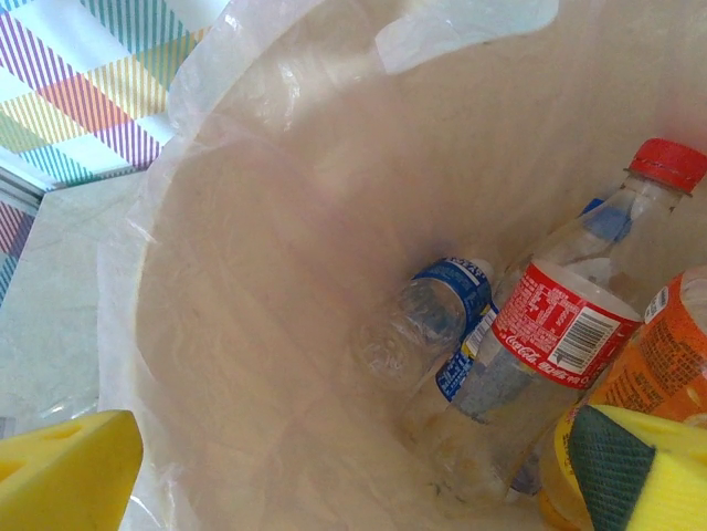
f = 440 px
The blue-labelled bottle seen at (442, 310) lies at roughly 34 cm from the camera.
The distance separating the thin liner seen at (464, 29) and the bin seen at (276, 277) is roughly 16 cm.
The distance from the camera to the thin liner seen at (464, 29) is 21 cm.
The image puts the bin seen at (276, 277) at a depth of 24 cm.
